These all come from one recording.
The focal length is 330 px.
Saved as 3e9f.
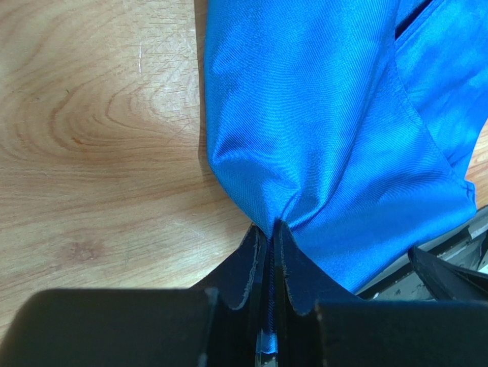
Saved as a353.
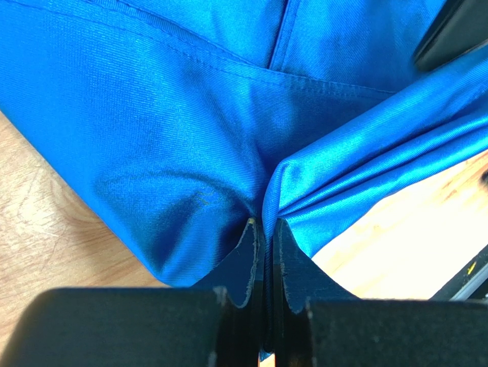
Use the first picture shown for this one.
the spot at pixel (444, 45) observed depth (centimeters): 17.5
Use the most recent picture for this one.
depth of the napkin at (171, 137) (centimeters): 13.3
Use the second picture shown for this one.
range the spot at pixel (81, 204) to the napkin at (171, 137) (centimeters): 4.2
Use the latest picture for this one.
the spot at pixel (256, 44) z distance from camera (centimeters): 15.1
